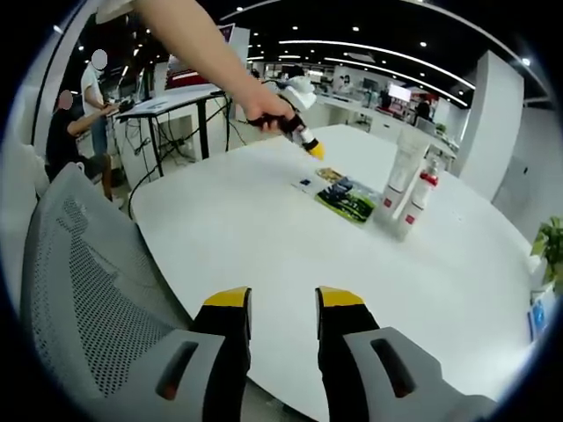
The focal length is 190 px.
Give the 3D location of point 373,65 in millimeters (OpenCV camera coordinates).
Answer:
(2733, -4328, 3903)

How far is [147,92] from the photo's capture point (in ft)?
2.950

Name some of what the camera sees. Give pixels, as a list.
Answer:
- grey mesh chair (87, 290)

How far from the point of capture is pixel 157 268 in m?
0.217

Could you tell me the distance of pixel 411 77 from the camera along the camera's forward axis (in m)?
3.556

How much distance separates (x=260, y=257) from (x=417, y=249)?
29.9cm

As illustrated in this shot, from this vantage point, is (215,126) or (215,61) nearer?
(215,61)

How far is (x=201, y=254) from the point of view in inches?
9.78

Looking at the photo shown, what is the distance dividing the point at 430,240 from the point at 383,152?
53.7 cm

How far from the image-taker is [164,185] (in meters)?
0.369

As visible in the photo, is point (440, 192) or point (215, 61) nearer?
point (215, 61)

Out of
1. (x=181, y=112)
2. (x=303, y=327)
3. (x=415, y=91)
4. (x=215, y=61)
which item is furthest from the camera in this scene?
(x=415, y=91)

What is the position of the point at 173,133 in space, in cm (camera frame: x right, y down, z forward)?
(-133.0, -91.0, 184.9)

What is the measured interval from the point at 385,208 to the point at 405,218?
4.5 centimetres

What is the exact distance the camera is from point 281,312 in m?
0.197

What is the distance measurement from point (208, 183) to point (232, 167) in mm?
88

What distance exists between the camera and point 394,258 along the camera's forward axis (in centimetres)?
27.1

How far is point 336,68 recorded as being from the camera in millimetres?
4233
